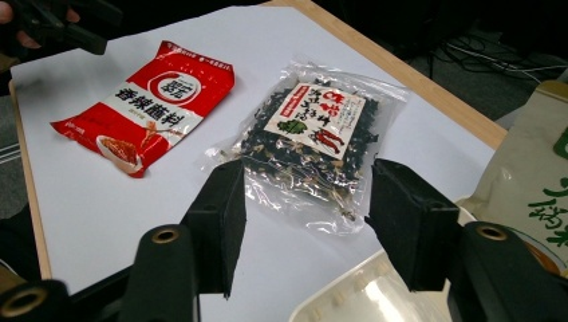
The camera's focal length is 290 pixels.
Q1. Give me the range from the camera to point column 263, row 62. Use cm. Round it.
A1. 49 centimeters

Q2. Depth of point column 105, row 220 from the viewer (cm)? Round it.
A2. 31 centimeters

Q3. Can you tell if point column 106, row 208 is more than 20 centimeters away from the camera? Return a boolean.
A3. True

